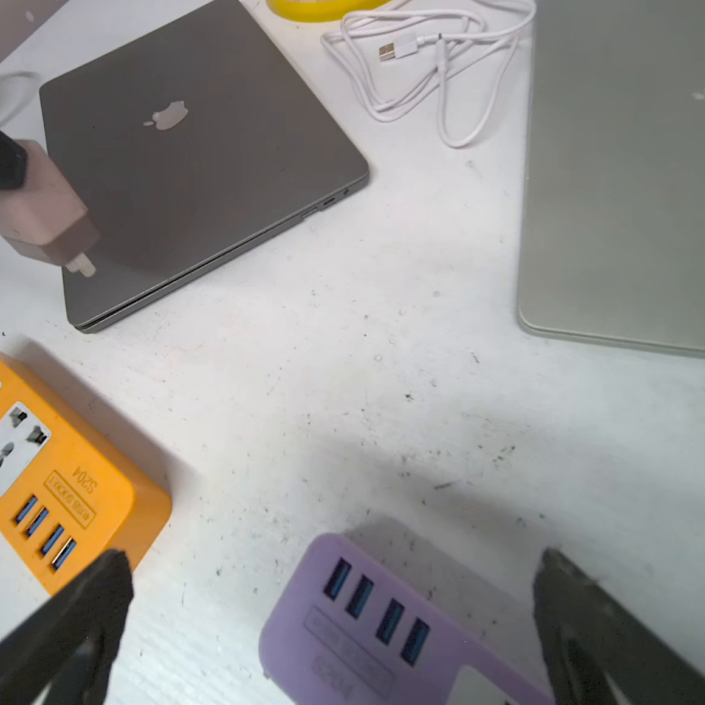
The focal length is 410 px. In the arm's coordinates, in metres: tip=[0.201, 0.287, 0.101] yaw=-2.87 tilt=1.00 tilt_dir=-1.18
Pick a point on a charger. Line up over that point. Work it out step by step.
Charger: at (67, 498)
Where the gripper would land: (358, 580)
Error right in the image ≈ -0.129 m
Error up in the image ≈ 0.029 m
Image right, in the arm's axes = (cos(yaw), sin(yaw)) = (cos(-2.87), sin(-2.87)) = (-0.963, -0.268)
Image up, in the arm's axes = (-sin(yaw), cos(yaw)) = (0.268, -0.963)
Move = error right × image right + error up × image up = -0.129 × (-0.963, -0.268) + 0.029 × (0.268, -0.963) = (0.132, 0.007) m
Goal = tip + move = (0.201, 0.287) + (0.132, 0.007) = (0.333, 0.294) m
Distance to move = √(0.132² + 0.007²) = 0.132 m
Already lined up (within 0.02 m)? 0.132 ≥ 0.02, so no
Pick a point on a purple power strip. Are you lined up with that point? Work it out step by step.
Purple power strip: at (358, 642)
Where the gripper would land: (358, 580)
Error right in the image ≈ -0.001 m
Error up in the image ≈ -0.017 m
Image right, in the arm's axes = (cos(yaw), sin(yaw)) = (cos(-2.87), sin(-2.87)) = (-0.963, -0.268)
Image up, in the arm's axes = (-sin(yaw), cos(yaw)) = (0.268, -0.963)
Move = error right × image right + error up × image up = -0.001 × (-0.963, -0.268) + (-0.017) × (0.268, -0.963) = (-0.004, 0.017) m
Goal = tip + move = (0.201, 0.287) + (-0.004, 0.017) = (0.197, 0.304) m
Distance to move = √((-0.004)² + 0.017²) = 0.017 m
Lined up (within 0.02 m)? 0.017 < 0.02, so yes
